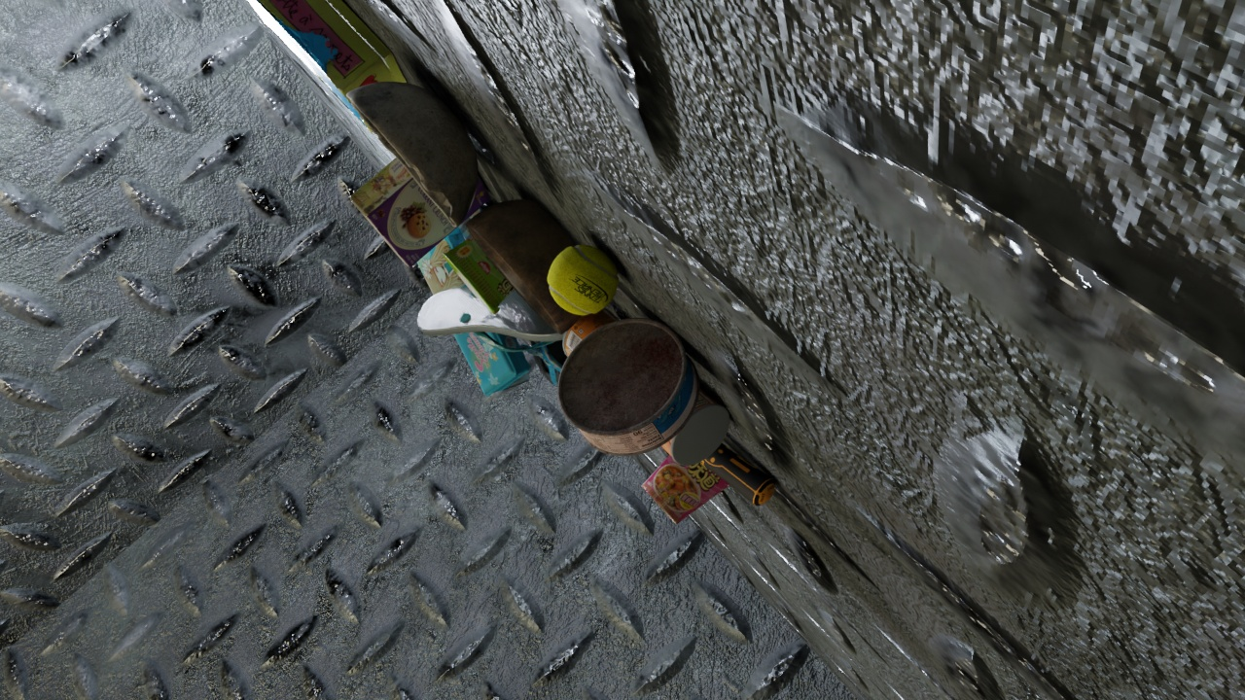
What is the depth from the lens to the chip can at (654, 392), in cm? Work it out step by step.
Opposite edges: (563, 410), (728, 410)
Actual span parallel to the image plane ≈ 18.2 cm
Span in the image = 728 − 563 = 165 px
Focal length ≈ 890 px
Distance from the camera = focal length × actual span ÷ span in the image = 890 × 18.2 ÷ 165 = 98.2 cm
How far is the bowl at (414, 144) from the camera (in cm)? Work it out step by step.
Opposite edges: (357, 87), (466, 216)
Actual span parallel to the image plane ≈ 18.4 cm
Span in the image = √((466 − 357)² + (216 − 87)²) = 169 px
Distance from the camera = focal length × actual span ÷ span in the image = 890 × 18.4 ÷ 169 = 96.9 cm
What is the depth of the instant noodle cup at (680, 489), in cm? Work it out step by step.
Opposite edges: (659, 506), (703, 464)
Actual span parallel to the image plane ≈ 8.3 cm
Span in the image = √((703 − 659)² + (506 − 464)²) = 61 px
Distance from the camera = focal length × actual span ÷ span in the image = 890 × 8.3 ÷ 61 = 121.1 cm
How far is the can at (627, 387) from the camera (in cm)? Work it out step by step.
Opposite edges: (558, 389), (698, 389)
Actual span parallel to the image plane ≈ 13.4 cm
Span in the image = 698 − 558 = 140 px
Distance from the camera = focal length × actual span ÷ span in the image = 890 × 13.4 ÷ 140 = 85.2 cm
